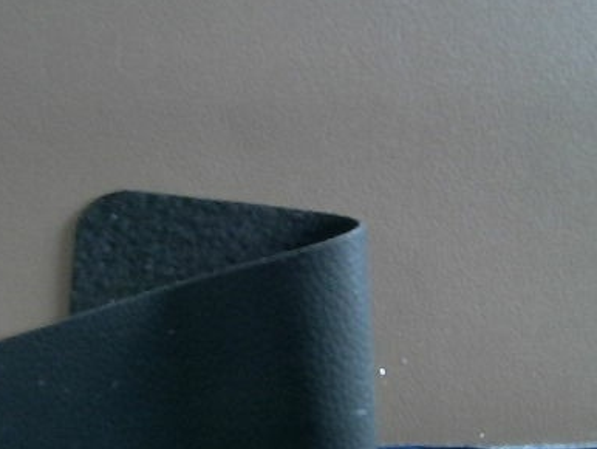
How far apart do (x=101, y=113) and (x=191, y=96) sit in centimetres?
1.9

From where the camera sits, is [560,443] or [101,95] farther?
[560,443]

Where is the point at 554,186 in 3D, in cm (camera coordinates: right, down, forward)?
(5.5, -0.8, 16.0)

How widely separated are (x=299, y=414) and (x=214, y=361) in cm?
2.2

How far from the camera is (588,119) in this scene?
159 mm

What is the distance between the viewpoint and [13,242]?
148 mm

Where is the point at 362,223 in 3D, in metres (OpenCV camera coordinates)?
(0.014, 0.000, 0.156)

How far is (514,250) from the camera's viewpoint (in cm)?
16.1

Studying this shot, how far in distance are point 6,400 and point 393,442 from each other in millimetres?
87

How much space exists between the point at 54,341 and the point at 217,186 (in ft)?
0.158

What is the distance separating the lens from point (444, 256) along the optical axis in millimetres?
159

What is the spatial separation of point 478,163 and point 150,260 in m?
0.073

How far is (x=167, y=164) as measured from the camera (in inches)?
5.91

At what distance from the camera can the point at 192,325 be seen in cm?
15.1

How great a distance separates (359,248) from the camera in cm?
15.4

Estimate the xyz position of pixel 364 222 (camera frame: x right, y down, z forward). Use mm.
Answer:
(14, 0, 157)

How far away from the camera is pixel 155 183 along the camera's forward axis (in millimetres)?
150

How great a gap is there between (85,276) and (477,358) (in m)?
0.089

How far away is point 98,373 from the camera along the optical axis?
151 mm
